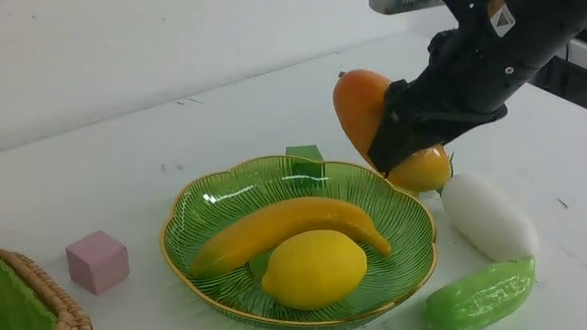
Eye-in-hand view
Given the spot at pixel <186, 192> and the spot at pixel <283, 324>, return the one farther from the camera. spot at pixel <186, 192>
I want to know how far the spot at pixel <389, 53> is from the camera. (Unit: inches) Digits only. 44.7
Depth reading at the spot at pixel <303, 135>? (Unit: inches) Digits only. 35.3
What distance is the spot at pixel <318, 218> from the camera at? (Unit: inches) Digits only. 26.1
